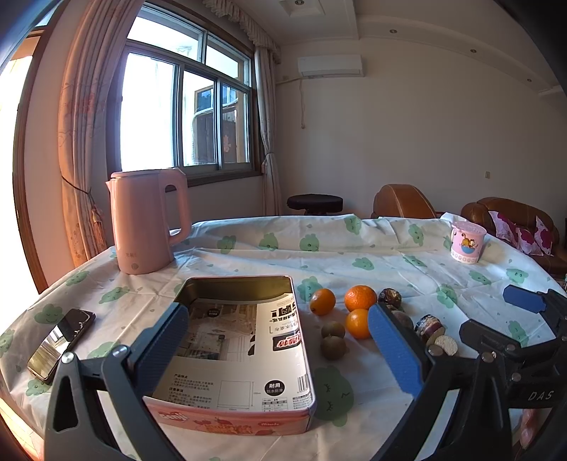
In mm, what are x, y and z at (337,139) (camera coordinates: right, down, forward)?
(719, -1224, 2298)

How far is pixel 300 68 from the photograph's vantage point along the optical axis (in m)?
2.012

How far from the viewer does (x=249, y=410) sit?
0.149 metres

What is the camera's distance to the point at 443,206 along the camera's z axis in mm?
2050

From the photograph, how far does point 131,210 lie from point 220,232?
217 mm

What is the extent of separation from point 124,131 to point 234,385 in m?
1.394

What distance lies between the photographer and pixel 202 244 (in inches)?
19.37

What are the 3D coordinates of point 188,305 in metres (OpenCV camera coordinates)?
(-0.131, 0.092, 0.291)

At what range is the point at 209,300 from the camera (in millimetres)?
305

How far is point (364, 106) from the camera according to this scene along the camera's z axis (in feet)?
6.693

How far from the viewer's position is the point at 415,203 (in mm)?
1250

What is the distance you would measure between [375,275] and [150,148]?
4.765 ft

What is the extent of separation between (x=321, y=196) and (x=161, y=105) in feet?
5.994

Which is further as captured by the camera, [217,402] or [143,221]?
[143,221]

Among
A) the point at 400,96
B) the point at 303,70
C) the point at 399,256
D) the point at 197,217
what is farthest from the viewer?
the point at 303,70

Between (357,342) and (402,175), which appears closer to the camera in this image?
(357,342)

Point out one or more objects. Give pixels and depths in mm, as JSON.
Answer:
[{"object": "tall pink electric kettle", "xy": [147, 222], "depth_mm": 386}]

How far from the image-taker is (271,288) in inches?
11.93
